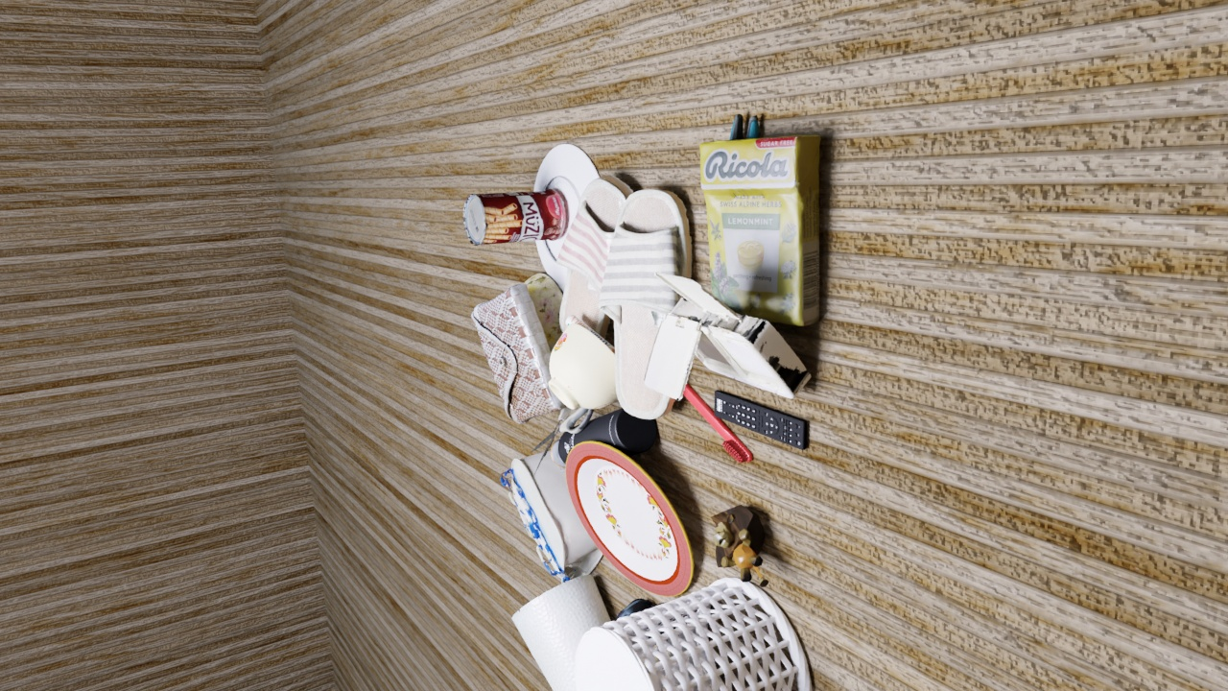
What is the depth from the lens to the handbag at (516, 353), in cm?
123.3
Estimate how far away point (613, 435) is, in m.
1.161
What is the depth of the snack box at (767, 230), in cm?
85.1
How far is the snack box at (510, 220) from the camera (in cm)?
118.9
